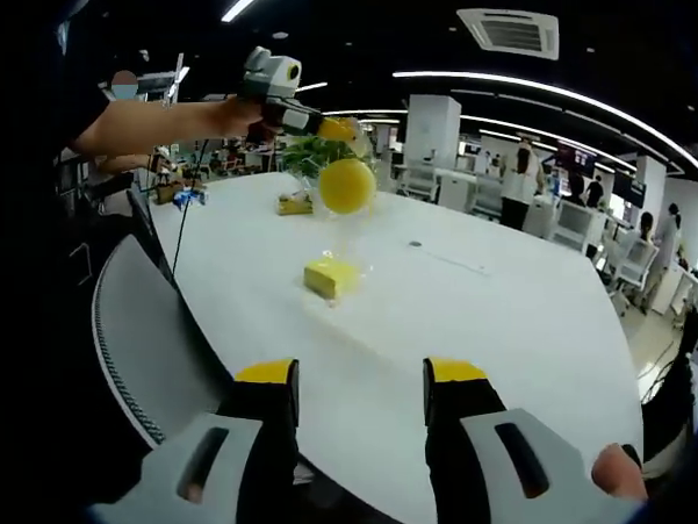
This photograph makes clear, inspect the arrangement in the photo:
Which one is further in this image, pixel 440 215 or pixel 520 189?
pixel 520 189

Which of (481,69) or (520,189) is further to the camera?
(481,69)

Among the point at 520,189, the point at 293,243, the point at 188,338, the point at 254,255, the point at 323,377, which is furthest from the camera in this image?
the point at 520,189

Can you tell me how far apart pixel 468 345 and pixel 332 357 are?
0.218 meters

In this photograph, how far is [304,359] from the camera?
32.5cm

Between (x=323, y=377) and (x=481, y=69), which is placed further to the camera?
(x=481, y=69)

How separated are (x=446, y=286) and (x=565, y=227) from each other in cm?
239.6

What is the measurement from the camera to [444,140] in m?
4.768

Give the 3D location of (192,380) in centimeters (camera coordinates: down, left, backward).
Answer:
(16.4, 21.6, -25.8)

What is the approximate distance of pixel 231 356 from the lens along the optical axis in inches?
12.28

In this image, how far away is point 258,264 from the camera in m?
0.559

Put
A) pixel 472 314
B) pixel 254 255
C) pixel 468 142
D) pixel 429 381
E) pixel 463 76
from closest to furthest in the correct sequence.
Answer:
pixel 429 381 → pixel 472 314 → pixel 254 255 → pixel 463 76 → pixel 468 142

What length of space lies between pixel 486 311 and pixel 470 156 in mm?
5634

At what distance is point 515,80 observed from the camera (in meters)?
2.334

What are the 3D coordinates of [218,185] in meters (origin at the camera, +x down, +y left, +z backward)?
(-0.531, 0.926, -1.503)

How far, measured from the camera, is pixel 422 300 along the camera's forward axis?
18.29 inches

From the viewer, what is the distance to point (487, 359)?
32.0cm

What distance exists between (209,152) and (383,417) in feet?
20.612

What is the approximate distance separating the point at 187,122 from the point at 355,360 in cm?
42.0

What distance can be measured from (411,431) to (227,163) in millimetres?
6212

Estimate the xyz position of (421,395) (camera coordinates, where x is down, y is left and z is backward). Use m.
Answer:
(0.174, -0.091, -0.274)

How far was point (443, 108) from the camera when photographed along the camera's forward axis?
4.514 meters

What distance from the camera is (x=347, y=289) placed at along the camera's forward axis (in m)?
0.479
